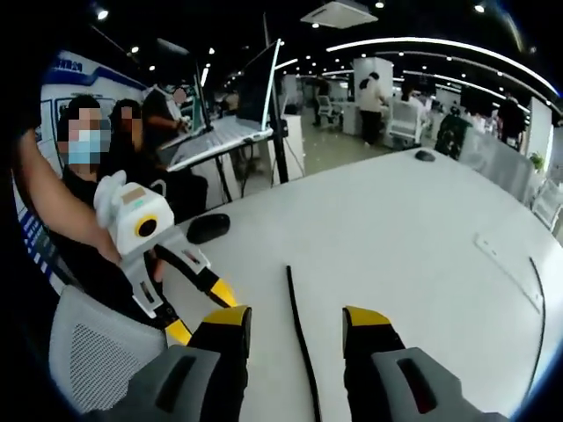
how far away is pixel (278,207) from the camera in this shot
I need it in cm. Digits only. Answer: 41.5
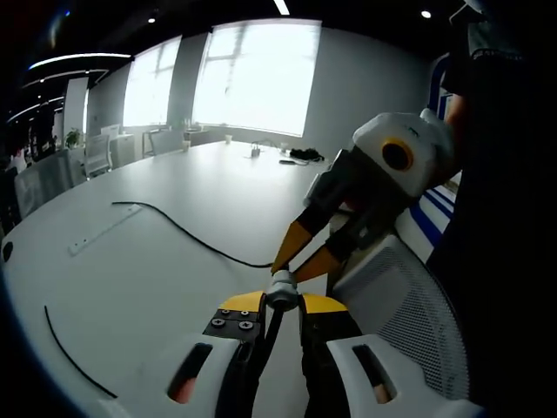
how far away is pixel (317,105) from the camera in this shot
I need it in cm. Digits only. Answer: 207.4
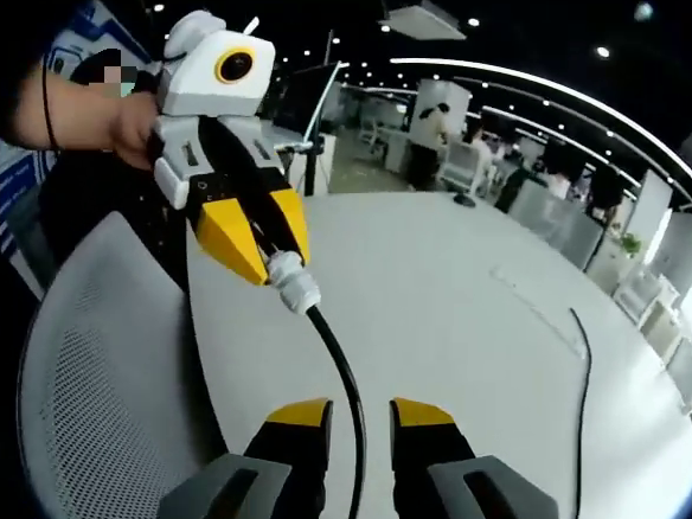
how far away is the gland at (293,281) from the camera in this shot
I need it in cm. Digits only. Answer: 11.6
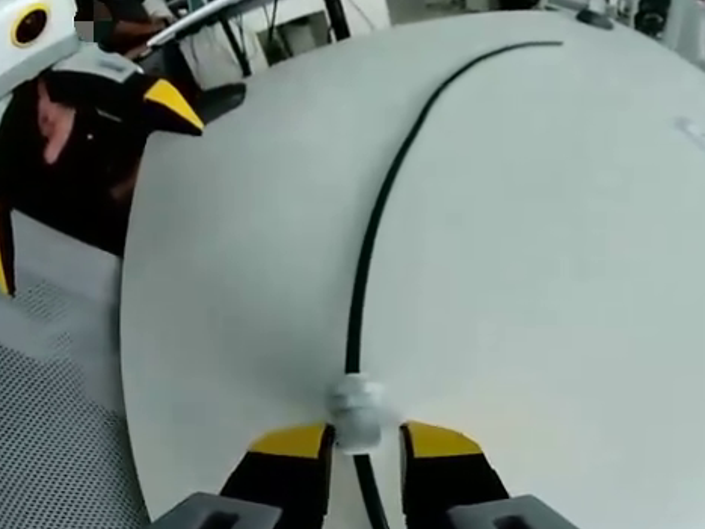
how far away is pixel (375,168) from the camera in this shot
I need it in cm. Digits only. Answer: 21.7
